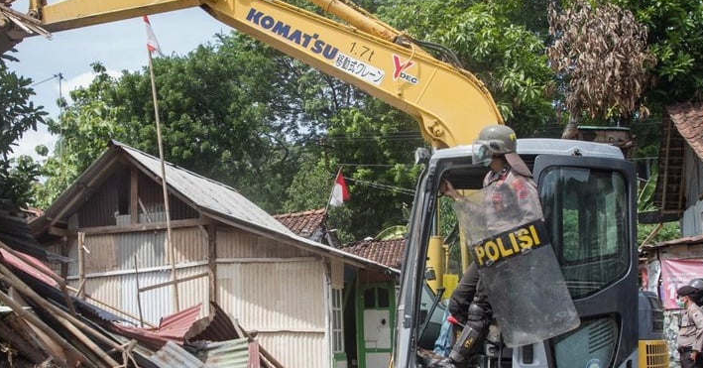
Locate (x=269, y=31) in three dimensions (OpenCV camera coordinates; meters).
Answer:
(-0.85, -1.57, 8.40)

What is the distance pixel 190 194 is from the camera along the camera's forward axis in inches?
590

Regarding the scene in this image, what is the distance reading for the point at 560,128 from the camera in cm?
2298

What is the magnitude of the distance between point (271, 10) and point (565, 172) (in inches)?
161

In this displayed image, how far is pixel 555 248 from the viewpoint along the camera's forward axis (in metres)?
5.34

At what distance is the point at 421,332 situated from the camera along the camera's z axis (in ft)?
20.7

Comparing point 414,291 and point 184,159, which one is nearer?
point 414,291

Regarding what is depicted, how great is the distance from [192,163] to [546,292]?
21057 mm

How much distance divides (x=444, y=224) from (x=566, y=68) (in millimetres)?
9602

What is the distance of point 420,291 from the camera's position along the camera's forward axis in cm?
581

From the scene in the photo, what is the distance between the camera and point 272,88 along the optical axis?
30946mm

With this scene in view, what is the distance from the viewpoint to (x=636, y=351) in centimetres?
556

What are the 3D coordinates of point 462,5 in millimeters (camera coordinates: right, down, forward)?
(3388, -5461, 25236)

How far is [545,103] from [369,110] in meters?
6.84

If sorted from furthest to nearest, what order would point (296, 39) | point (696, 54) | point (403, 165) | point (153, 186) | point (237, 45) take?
1. point (237, 45)
2. point (403, 165)
3. point (696, 54)
4. point (153, 186)
5. point (296, 39)

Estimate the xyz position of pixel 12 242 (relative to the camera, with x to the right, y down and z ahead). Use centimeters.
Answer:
(-410, 71, 970)

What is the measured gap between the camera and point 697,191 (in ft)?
59.0

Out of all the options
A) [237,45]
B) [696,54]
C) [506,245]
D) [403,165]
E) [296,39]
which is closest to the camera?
[506,245]

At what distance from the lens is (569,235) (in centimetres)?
542

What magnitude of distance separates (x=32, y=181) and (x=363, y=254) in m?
12.5

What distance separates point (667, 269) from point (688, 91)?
8.59m
